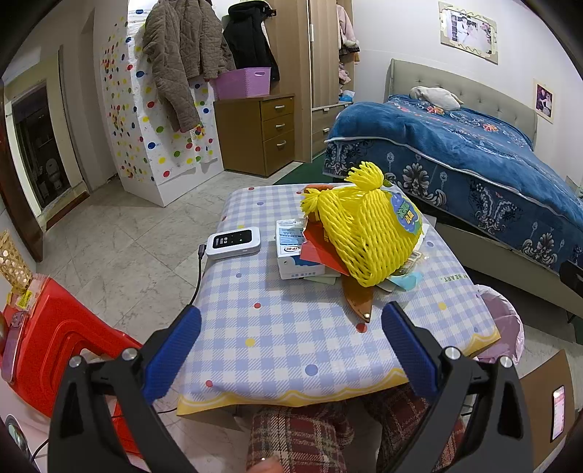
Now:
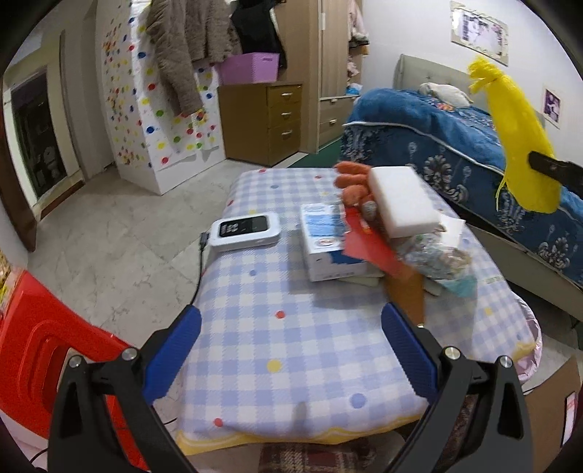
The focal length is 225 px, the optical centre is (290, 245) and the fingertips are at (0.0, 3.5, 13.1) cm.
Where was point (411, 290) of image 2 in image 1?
[363, 287]
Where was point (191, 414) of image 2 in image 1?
[189, 380]
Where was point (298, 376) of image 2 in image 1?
[267, 349]
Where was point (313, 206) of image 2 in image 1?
[287, 221]
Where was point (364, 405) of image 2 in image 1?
[316, 374]
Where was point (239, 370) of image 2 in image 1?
[225, 345]
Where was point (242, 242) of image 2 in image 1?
[231, 251]
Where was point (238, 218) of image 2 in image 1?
[228, 232]
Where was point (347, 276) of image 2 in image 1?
[310, 275]
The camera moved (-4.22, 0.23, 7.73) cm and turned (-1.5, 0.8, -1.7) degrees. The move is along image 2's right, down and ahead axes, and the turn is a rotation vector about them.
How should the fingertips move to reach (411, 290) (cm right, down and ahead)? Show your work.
Same point in image 1: (363, 287)
Lens distortion: too large to triangulate
Estimated depth ~ 22.5 cm
Right of the camera ~ 13.7 cm
Down from the camera ~ 5.1 cm
From the fingertips = (right, down, depth) - fingertips = (13.7, 5.1, 22.5) - (0.0, 3.5, 13.1) = (13.7, 1.6, 9.4) cm
If I closed now, would that point be between the fingertips? no
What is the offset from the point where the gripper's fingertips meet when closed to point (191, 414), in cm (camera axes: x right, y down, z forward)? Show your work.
Same point in image 1: (189, 380)
Lens distortion: too large to triangulate
Estimated depth ~ 14.3 cm
Right of the camera ~ -8.9 cm
Down from the camera ~ 15.0 cm
From the fingertips = (right, down, depth) - fingertips = (-8.9, 15.0, 14.3) - (0.0, 3.5, 13.1) = (-8.9, 11.5, 1.2) cm
If I closed now, would that point be between the fingertips? no
